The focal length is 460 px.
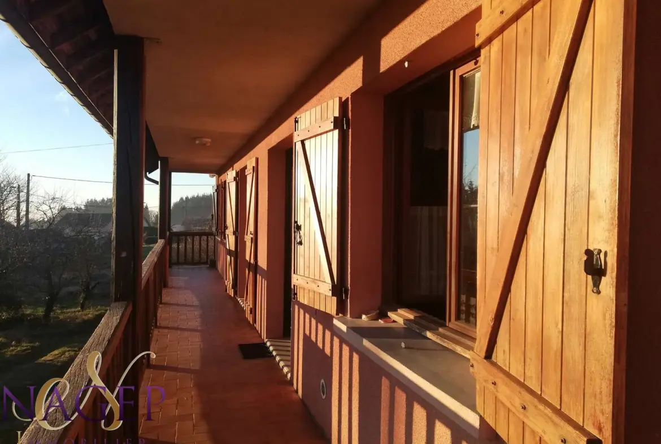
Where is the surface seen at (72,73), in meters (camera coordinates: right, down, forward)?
(-1.72, -0.99, 3.08)

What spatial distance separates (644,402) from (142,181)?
2.75 m

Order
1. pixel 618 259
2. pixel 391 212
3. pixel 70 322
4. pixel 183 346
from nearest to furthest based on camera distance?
pixel 618 259, pixel 391 212, pixel 183 346, pixel 70 322

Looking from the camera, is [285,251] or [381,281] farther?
[285,251]

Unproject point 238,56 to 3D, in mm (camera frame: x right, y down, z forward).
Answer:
(-615, -1105, 3105)

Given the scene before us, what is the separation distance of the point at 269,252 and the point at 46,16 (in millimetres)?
3185

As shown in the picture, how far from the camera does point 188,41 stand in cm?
283

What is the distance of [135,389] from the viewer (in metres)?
2.84

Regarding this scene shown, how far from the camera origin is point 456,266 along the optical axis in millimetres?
2004

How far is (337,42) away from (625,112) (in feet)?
7.43

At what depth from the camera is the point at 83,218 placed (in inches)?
452

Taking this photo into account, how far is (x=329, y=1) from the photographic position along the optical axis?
2.27m

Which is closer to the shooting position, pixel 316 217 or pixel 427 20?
pixel 427 20

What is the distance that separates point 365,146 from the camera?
2646mm

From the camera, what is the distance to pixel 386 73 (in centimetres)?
232

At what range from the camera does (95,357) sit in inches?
68.4

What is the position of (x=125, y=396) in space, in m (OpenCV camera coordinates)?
(-1.21, 1.03, 2.74)

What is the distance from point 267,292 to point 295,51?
113 inches

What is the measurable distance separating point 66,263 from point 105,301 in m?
1.85

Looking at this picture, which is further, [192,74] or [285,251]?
[285,251]

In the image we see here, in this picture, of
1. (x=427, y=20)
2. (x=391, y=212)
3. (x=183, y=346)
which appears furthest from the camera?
(x=183, y=346)

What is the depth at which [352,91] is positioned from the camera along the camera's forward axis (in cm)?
265

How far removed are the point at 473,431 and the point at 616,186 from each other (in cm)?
92
